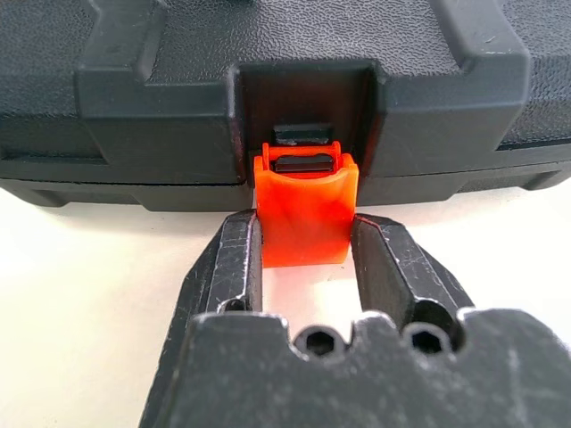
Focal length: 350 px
- What's the depth of pixel (x=86, y=110) in this frame? Report lengths in inches. Roughly is fine.
= 3
- camera to pixel (x=494, y=93) distance pls
Report lengths in inches. Roughly is fine.
= 3
- Need depth of pixel (x=107, y=164) from the camera. Report lengths in inches. Roughly is fine.
= 4
- What's the camera depth reading for pixel (x=109, y=300)? Report lengths in inches. Roughly is fine.
= 5
- So how far away from us is pixel (x=381, y=82) in this picture? Report lengths in inches. Roughly is fine.
= 3
- What is the distance between the camera and pixel (x=206, y=169)? Report lengths in inches. Roughly is fine.
= 4
- How far is pixel (x=529, y=100) from me, looking through this camera? Report lengths in inches. Roughly is fine.
= 3
